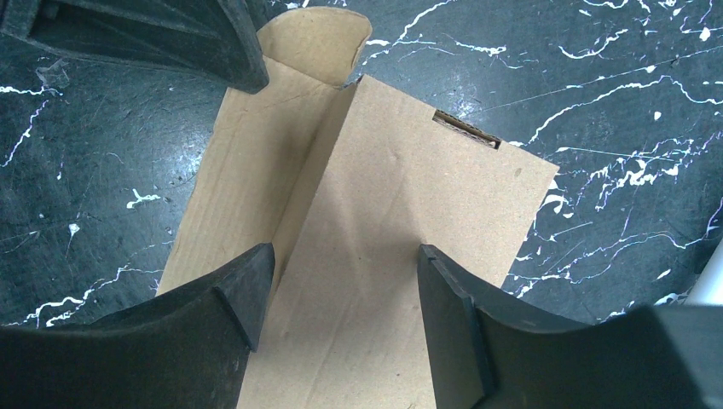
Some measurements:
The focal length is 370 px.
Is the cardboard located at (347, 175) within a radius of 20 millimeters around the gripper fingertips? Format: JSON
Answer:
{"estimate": false}
